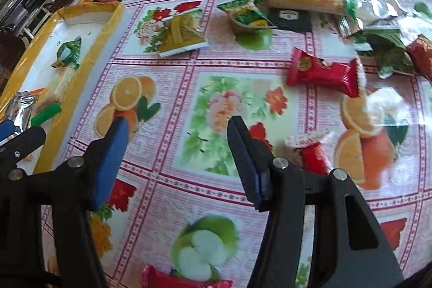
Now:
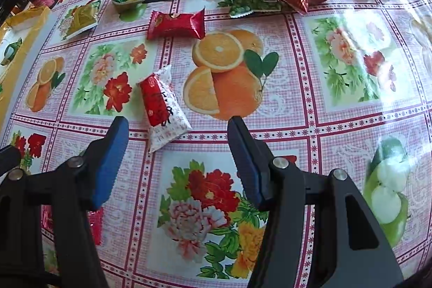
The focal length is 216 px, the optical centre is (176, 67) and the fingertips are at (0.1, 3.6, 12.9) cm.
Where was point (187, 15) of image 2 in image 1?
[342, 66]
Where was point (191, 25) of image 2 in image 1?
[346, 79]
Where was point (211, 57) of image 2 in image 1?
[359, 119]
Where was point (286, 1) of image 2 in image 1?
[420, 67]
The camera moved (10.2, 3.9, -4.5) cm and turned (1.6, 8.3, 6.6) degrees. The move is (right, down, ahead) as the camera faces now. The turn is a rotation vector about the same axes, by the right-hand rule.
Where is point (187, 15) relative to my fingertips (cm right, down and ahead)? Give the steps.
Match in image 1: (342, 66)
Lens distortion: too large to triangulate
Estimated depth: about 20.0 cm
Right of the camera = (x - centre x) * depth / focal length = (187 - 176) * 20.0 / 216 = 1.0 cm
Down from the camera = (y - centre y) * depth / focal length = (15 - 67) * 20.0 / 216 = -4.8 cm
From the fingertips = (right, down, depth) - fingertips = (1.0, -4.8, 20.0) - (0.1, 3.6, 12.9) = (0.9, -8.4, 7.1) cm
Between the fingers? no
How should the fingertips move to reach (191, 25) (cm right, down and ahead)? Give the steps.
Match in image 1: (346, 79)
Lens distortion: too large to triangulate
Estimated depth: about 19.6 cm
Right of the camera = (x - centre x) * depth / focal length = (191 - 176) * 19.6 / 216 = 1.4 cm
Down from the camera = (y - centre y) * depth / focal length = (25 - 67) * 19.6 / 216 = -3.8 cm
From the fingertips = (right, down, depth) - fingertips = (1.4, -3.8, 19.6) - (0.1, 3.6, 12.9) = (1.3, -7.4, 6.7) cm
Between the fingers? no
